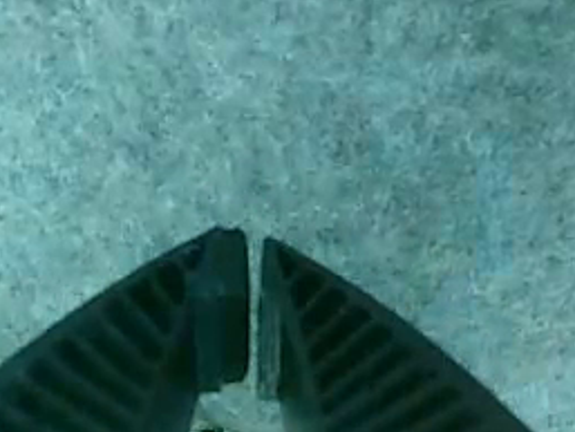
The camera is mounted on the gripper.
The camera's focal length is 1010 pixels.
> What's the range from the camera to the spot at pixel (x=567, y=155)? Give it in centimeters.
Its depth is about 20.1 cm.
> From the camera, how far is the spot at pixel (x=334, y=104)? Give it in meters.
It's roughly 0.197 m from the lens.
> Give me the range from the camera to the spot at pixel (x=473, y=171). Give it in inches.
Close to 8.0 in.
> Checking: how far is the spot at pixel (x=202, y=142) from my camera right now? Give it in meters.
The depth is 0.202 m.
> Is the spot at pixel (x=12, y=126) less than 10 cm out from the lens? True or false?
false
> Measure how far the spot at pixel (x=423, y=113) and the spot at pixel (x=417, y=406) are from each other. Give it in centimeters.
They're about 10.3 cm apart.
